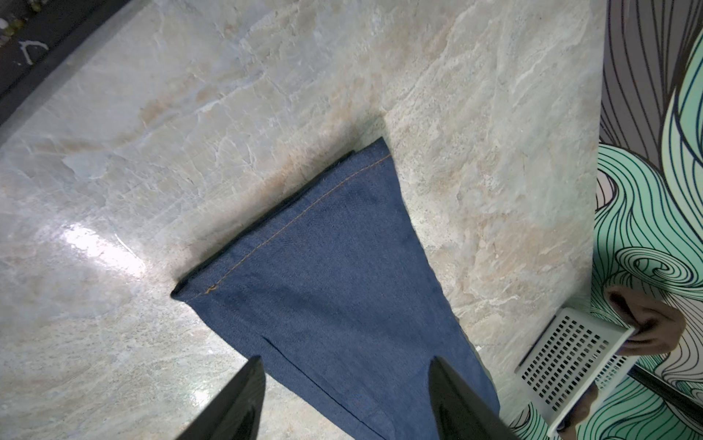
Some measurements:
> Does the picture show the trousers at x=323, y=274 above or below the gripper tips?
above
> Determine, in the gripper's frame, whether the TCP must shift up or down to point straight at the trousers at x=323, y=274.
down
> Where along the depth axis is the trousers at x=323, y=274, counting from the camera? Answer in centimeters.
21.9
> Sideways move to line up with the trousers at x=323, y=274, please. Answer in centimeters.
2.1 to the left
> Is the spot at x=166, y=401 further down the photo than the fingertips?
yes
